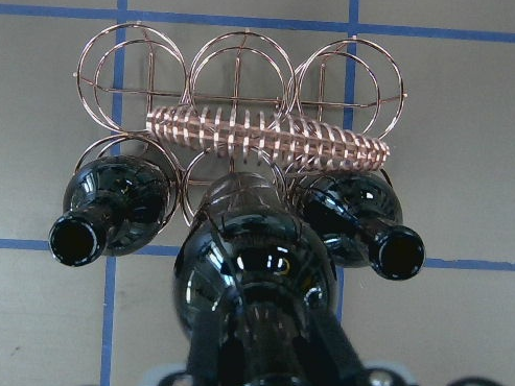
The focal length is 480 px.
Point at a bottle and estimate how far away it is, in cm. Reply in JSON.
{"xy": [116, 198], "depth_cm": 29.2}
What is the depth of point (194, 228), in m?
0.239
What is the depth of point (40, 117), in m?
0.492
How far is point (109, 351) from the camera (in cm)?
50.3
